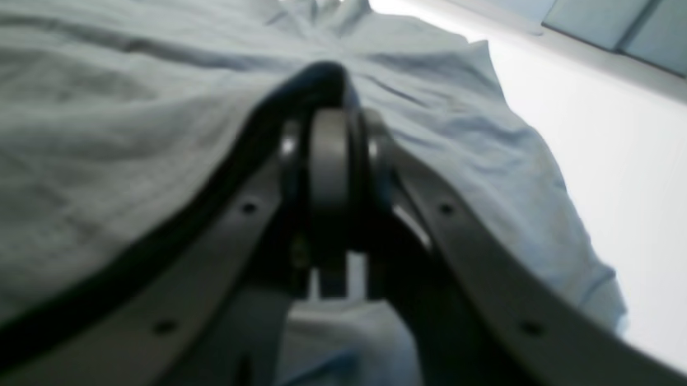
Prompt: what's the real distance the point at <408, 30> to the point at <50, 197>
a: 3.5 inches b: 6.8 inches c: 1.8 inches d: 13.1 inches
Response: d

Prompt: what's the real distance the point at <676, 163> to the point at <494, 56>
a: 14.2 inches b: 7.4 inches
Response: b

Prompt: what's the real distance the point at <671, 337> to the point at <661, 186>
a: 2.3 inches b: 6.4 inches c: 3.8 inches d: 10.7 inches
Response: b

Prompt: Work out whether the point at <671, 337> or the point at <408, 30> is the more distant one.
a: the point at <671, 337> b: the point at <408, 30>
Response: b

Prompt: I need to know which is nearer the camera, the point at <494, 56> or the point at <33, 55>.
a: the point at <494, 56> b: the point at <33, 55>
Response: b

